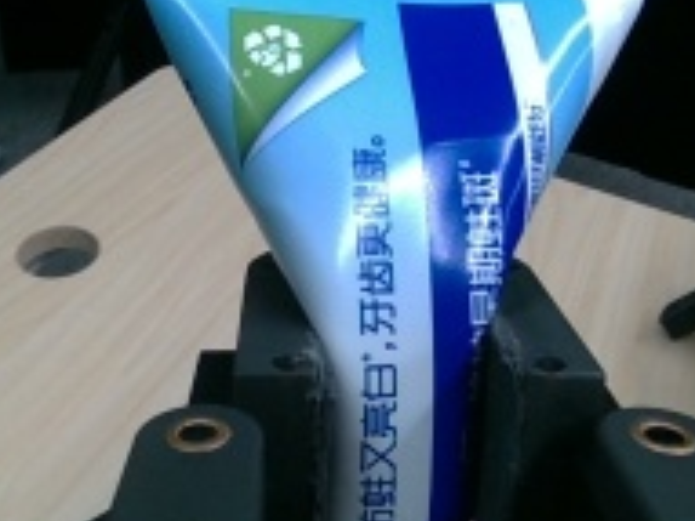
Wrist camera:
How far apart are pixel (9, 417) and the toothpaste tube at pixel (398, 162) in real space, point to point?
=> 36.0 cm
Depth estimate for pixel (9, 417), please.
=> 38.6 cm
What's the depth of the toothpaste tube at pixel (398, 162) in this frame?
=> 8.4 cm
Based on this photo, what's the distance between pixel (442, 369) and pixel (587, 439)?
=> 1.7 cm
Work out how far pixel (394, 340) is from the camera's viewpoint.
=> 8.4 cm
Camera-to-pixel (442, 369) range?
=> 8.5 cm
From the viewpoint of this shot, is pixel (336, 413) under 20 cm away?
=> yes
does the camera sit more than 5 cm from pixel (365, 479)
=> yes
